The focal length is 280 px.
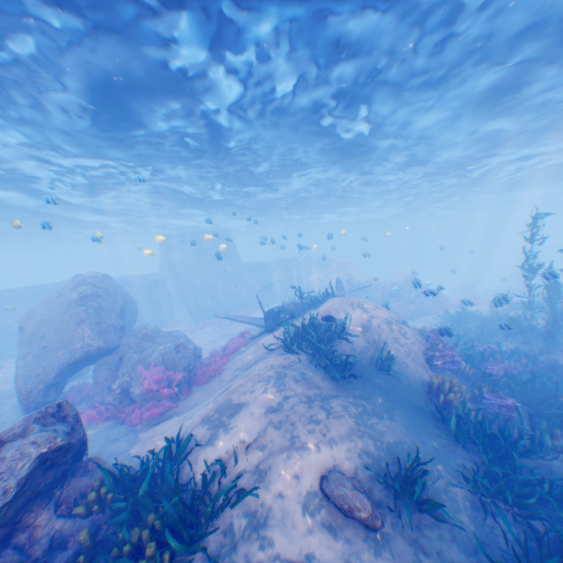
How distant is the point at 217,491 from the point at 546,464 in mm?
7969

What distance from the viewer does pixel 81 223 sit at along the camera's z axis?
3412cm

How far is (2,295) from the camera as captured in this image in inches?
1036

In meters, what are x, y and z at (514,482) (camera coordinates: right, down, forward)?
(5.06, 4.37, 6.12)

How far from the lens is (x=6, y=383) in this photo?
53.5 ft

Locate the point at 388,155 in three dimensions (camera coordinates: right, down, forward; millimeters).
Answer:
(7534, -8899, 19844)

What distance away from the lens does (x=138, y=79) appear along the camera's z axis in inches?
408

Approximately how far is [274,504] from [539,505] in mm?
5521

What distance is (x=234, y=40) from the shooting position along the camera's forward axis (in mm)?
8961

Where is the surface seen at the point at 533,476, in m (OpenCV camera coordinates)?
(5.50, 4.25, 6.14)

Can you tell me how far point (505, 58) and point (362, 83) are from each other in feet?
17.5

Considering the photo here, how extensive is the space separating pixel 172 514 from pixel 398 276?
32.4m

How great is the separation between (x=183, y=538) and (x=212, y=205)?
95.0ft

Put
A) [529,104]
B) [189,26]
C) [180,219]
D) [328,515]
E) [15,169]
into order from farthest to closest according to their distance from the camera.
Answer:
[180,219] → [15,169] → [529,104] → [189,26] → [328,515]

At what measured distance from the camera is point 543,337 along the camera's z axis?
15.1 metres

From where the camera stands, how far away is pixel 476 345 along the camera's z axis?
13500 millimetres

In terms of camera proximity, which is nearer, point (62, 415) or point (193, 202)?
point (62, 415)

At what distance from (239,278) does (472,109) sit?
89.5 ft

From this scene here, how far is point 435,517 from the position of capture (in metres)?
5.55

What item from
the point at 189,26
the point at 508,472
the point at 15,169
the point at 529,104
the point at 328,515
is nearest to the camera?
the point at 328,515

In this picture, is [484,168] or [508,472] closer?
[508,472]

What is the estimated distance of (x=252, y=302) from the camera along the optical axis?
35.3 meters

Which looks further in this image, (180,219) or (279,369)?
(180,219)
